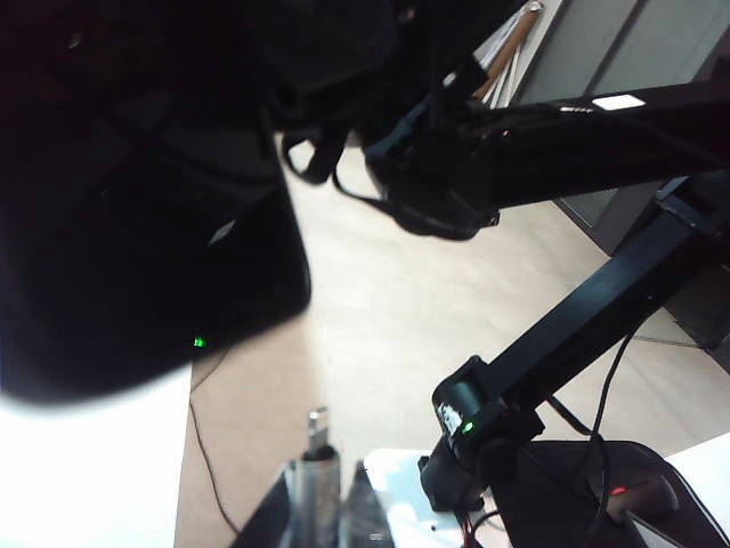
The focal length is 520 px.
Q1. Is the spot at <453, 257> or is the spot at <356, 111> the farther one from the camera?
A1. spot at <453, 257>

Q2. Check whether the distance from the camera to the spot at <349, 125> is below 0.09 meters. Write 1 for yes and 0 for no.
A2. 0

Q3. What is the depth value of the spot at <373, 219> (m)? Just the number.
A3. 2.66

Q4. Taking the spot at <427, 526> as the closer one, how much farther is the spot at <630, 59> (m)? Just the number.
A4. 2.79

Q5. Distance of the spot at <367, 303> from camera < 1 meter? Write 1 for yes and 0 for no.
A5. 0

